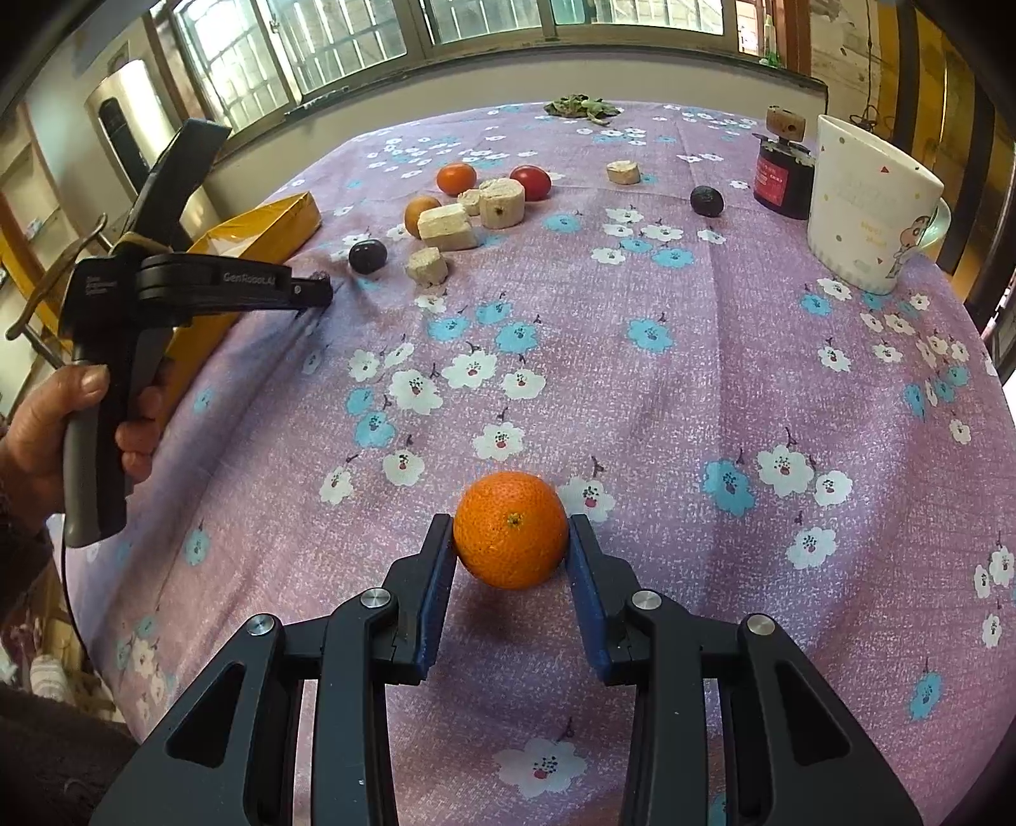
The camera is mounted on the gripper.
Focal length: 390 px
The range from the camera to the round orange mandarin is 10 centimetres.
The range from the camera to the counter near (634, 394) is 16 centimetres.
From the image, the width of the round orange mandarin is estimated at 3 centimetres.
